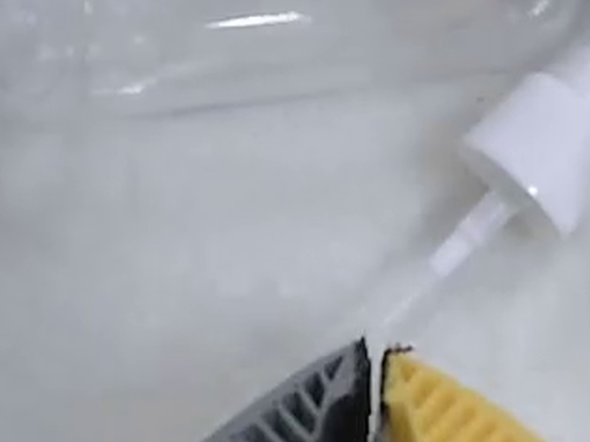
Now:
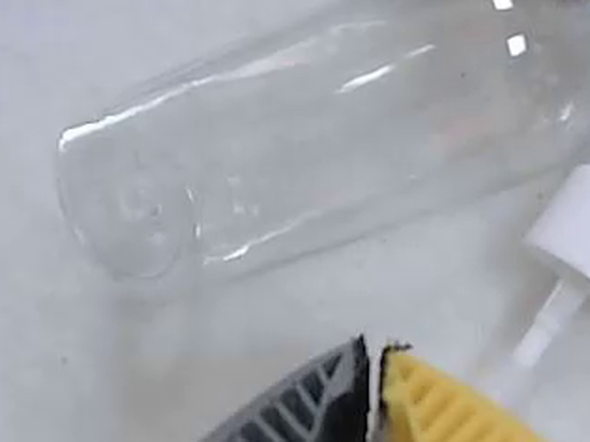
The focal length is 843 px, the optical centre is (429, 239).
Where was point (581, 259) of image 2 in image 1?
[521, 173]
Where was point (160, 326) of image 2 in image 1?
[28, 153]
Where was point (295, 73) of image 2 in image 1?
out of view
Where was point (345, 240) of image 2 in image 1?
[261, 100]
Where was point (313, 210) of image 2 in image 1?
[230, 59]
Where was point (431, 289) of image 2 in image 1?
[348, 172]
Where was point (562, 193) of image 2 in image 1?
[512, 98]
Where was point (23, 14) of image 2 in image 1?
out of view
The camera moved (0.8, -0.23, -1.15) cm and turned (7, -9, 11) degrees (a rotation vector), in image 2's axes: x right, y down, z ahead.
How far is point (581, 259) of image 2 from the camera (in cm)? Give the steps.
In image 1: (521, 173)
Lens distortion: small
Without the rotation = (521, 173) rotated by (-7, 9, -11) degrees = (652, 246)
Disparity in x = 652 - 581 = 71 px
Pixels from centre = 652 - 429 = 223 px
Depth = (focal length * move right - pixels from centre * move ahead) / disparity = (843 * 0.8 - 223 * (-1.15)) / 71 = (674.4 - (-256.45)) / 71 = 930.85 / 71 = 13.1 cm
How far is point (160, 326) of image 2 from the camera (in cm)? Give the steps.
In image 1: (28, 153)
Lens distortion: small
Without the rotation = (28, 153) rotated by (-7, 9, -11) degrees = (181, 319)
Disparity in x = 181 - 160 = 21 px
Pixels from centre = 181 - 429 = -248 px
Depth = (focal length * move right - pixels from centre * move ahead) / disparity = (843 * 0.8 - (-248) * (-1.15)) / 21 = (674.4 - 285.2) / 21 = 389.2 / 21 = 18.5 cm
